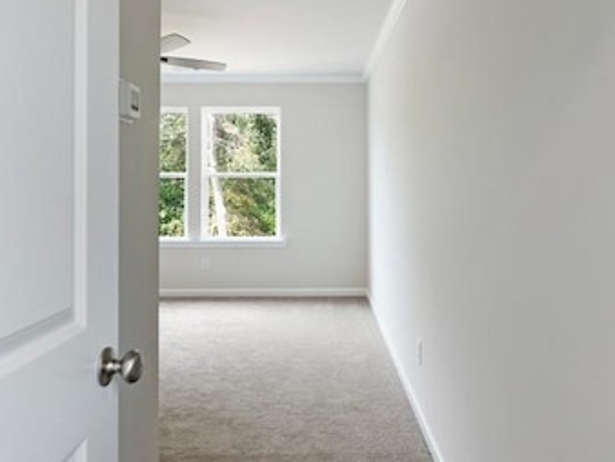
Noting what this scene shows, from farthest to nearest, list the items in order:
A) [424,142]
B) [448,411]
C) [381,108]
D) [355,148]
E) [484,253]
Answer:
1. [355,148]
2. [381,108]
3. [424,142]
4. [448,411]
5. [484,253]

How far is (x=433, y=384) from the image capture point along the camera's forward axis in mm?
2686

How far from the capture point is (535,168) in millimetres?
1339

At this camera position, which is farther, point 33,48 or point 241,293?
point 241,293

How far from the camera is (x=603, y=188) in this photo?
1021mm

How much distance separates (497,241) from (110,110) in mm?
1100

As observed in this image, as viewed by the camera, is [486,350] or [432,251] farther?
[432,251]

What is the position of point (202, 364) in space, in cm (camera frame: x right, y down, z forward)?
(-68, 87, 404)

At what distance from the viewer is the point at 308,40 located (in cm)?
453

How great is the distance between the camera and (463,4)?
1.96 meters

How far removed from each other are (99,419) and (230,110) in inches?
214

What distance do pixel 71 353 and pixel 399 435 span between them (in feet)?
7.51

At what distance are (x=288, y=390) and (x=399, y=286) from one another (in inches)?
38.0

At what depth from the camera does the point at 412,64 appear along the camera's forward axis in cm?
321

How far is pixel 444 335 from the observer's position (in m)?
2.44

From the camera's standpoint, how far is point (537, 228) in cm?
134

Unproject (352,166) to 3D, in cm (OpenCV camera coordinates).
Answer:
(48, -69, 620)

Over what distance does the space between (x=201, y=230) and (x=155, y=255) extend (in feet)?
14.5

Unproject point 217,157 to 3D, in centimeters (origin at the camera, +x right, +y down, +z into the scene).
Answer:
(-94, -79, 624)

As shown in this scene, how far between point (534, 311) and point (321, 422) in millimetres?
1909

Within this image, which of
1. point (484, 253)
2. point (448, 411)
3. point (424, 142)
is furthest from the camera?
point (424, 142)

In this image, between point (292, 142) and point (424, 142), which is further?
point (292, 142)

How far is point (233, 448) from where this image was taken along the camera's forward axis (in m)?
2.79
